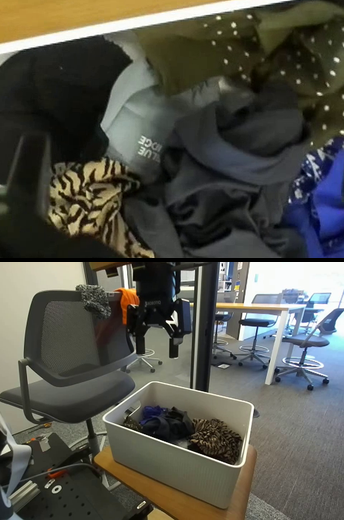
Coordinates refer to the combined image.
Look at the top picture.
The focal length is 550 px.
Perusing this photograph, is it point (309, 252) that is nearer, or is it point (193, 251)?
point (193, 251)

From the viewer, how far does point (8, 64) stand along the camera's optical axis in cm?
46.9

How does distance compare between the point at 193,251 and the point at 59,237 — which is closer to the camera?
the point at 59,237

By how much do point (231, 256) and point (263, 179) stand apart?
0.063 metres

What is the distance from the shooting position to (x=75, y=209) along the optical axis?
1.499 feet

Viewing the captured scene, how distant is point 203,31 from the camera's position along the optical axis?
441mm

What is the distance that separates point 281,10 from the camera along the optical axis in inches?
16.02

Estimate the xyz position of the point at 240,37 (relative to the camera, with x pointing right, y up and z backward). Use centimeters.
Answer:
(5.4, 7.4, -45.5)

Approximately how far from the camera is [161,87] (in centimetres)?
45.9

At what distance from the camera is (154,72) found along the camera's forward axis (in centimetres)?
45.7

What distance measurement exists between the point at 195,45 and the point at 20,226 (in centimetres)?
35.6

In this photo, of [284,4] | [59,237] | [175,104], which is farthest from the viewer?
[175,104]

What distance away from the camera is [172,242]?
426 millimetres

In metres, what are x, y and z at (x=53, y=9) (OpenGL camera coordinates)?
(-0.109, 0.110, -0.495)

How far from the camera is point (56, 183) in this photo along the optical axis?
0.462m

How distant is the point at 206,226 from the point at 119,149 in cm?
9.4

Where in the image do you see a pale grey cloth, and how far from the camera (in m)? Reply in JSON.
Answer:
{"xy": [130, 123], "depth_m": 0.459}

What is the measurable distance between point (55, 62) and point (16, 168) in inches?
13.36
